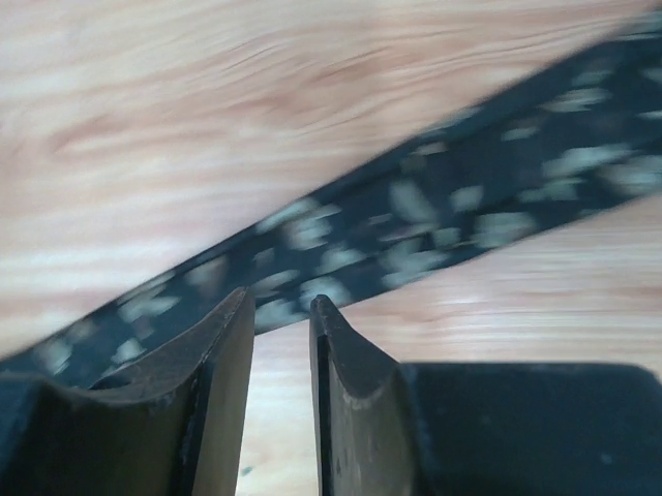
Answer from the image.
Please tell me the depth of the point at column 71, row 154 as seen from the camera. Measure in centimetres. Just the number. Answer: 24.3
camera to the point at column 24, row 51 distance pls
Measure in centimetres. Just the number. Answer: 23.5
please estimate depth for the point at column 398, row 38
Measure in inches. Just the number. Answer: 8.2
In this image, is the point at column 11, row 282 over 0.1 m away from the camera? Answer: yes
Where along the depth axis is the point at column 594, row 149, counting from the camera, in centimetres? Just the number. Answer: 20.5
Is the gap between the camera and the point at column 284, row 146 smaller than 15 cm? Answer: no
